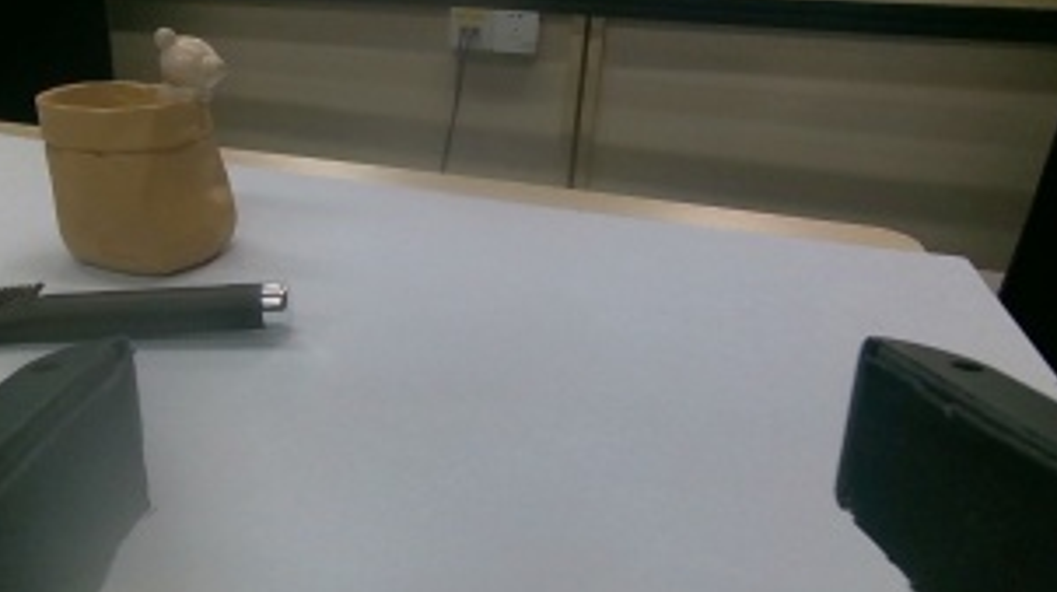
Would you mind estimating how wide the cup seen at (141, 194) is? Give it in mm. 74 millimeters
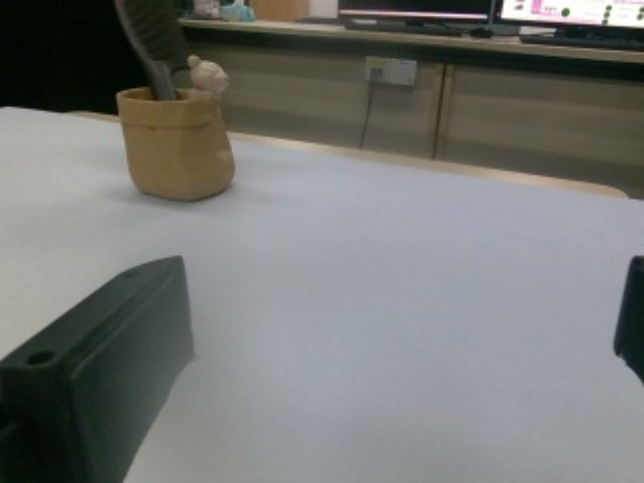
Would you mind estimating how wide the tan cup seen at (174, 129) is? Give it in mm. 76 millimeters
